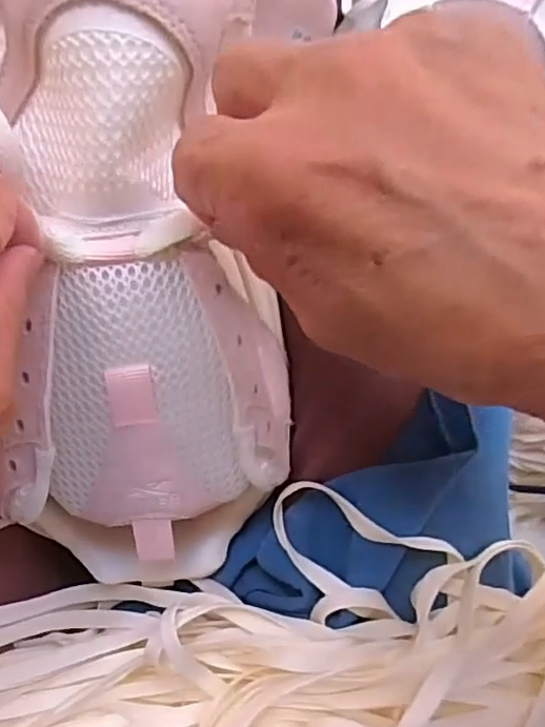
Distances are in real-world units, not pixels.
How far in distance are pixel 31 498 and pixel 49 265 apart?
0.080 metres

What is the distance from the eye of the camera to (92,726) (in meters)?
0.237

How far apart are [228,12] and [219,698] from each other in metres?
0.231

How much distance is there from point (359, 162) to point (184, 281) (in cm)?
9.0

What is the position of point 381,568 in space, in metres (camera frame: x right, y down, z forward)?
(0.045, 0.087, 0.265)

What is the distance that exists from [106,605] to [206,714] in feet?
0.252

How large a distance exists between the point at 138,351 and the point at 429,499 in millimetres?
134

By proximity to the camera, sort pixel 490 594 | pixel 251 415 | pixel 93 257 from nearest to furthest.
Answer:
pixel 93 257 → pixel 251 415 → pixel 490 594

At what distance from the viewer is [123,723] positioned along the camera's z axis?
240 millimetres

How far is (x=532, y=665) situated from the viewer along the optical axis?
0.254 metres

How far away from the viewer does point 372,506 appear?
26.4 cm

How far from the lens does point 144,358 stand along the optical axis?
21.5 centimetres

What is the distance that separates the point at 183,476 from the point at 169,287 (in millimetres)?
68

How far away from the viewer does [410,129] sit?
0.468ft

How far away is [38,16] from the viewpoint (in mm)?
190

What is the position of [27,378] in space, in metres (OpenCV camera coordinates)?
(-0.084, 0.006, 0.215)

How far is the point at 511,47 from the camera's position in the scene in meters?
0.168

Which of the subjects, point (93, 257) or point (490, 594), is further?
point (490, 594)

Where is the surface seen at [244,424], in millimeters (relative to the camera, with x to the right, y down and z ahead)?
(-11, 23, 227)

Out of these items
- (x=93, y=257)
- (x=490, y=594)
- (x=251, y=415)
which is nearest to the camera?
(x=93, y=257)

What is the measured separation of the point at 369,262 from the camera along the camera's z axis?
14.3 cm

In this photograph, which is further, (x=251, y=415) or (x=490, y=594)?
(x=490, y=594)
